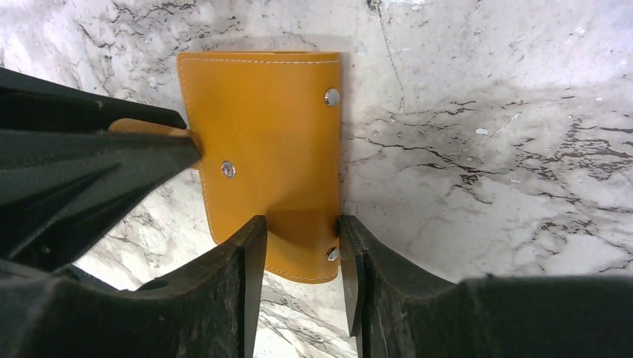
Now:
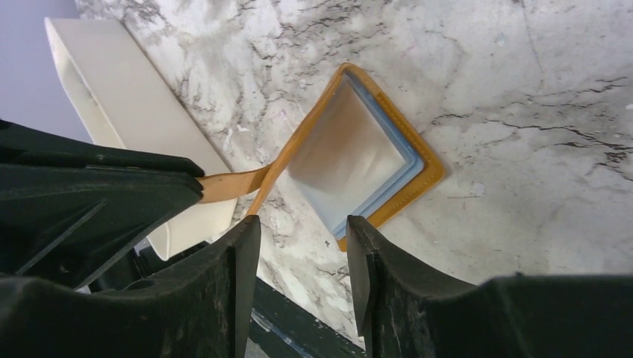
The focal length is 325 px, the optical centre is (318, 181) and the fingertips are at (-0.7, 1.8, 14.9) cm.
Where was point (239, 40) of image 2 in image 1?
[64, 19]
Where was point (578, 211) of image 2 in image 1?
[440, 230]
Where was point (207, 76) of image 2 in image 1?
[29, 62]
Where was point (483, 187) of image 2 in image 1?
[354, 206]
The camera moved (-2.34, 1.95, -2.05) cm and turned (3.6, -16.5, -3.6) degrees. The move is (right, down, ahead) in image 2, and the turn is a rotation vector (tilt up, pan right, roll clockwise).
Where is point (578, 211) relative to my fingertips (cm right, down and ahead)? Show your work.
In image 1: (440, 230)
Lens distortion: small
Corrected for the turn = (440, 230) rotated by (-3.6, 16.5, 3.6) degrees = (561, 274)
Disparity in y = 274 − 211 = 63 px
Pixels from centre = 274 − 181 = 93 px
Depth = (focal length × move down − pixels from centre × move ahead) ÷ disparity = (325 × 1.95 − 93 × (-2.05)) ÷ 63 = (633.75 − (-190.65)) ÷ 63 = 824.4 ÷ 63 = 13.1 cm
Right of the camera ≈ 10.7 cm
Down from the camera ≈ 1.2 cm
From the fingertips = (right, down, depth) − fingertips = (10.7, 1.2, 13.1) − (-0.7, 1.8, 14.9) = (11.4, -0.6, -1.8) cm
Between the fingers? no
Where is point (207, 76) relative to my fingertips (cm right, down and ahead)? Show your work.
In image 1: (29, 62)
Lens distortion: small
Corrected for the turn = (29, 62) rotated by (-3.6, 16.5, 3.6) degrees = (174, 91)
Disparity in x = 174 − 207 = -33 px
Pixels from centre = 174 − 318 = -144 px
Depth = (focal length × move right − pixels from centre × move ahead) ÷ disparity = (325 × (-2.34) − (-144) × (-2.05)) ÷ (-33) = (-760.5 − 295.2) ÷ (-33) = -1055.7 ÷ (-33) = 32.0 cm
Right of the camera = (x − centre x) × depth ÷ focal length = (207 − 318) × 32.0 ÷ 325 = -10.9 cm
Down from the camera = (y − centre y) × depth ÷ focal length = (76 − 181) × 32.0 ÷ 325 = -10.3 cm
From the fingertips = (right, down, depth) − fingertips = (-10.9, -10.3, 32.0) − (-0.7, 1.8, 14.9) = (-10.2, -12.1, 17.1) cm
Between the fingers? no
